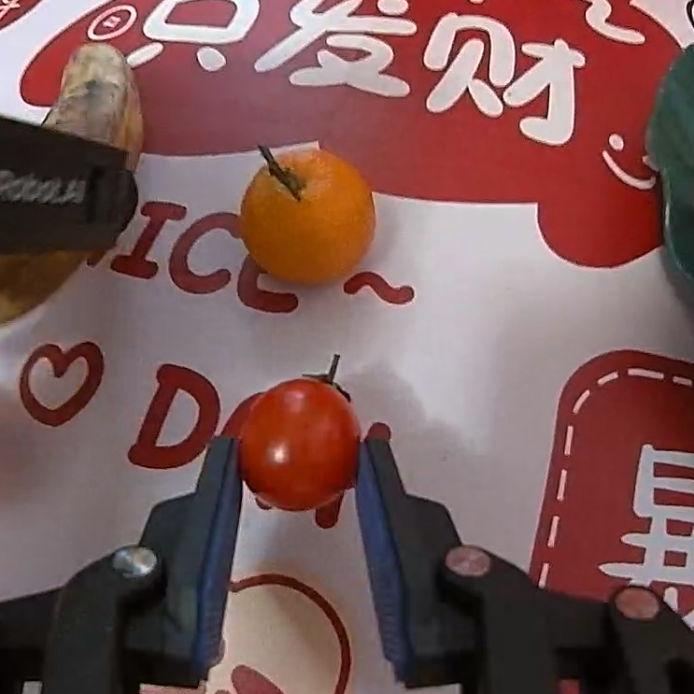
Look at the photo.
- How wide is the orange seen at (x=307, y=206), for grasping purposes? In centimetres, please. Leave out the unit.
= 3.8
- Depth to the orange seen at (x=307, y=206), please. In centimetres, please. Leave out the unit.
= 15.2
